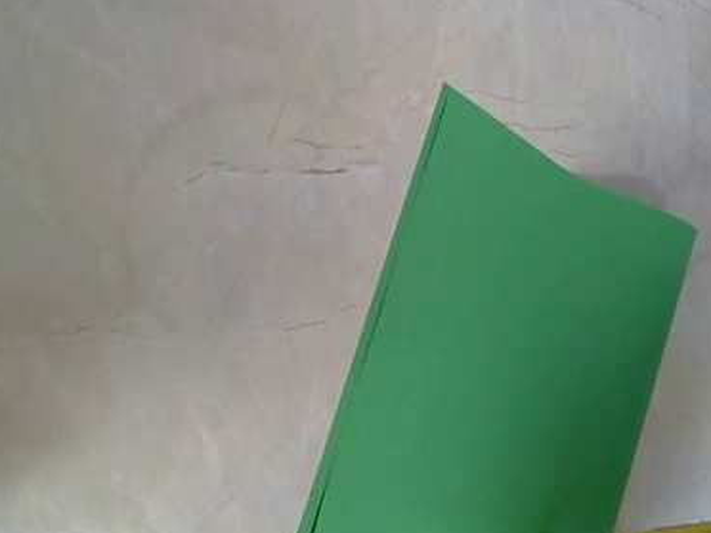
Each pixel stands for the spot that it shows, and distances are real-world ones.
Point (587, 341) and point (576, 77) sit about 66 mm from each other.
Checking point (142, 18) against point (587, 341), the farther from the camera turns out to be point (587, 341).
When point (576, 77) and point (48, 153) are compared by distance to the camera, the closer is point (48, 153).
The estimated depth of point (129, 486) from the camera is 114 mm.
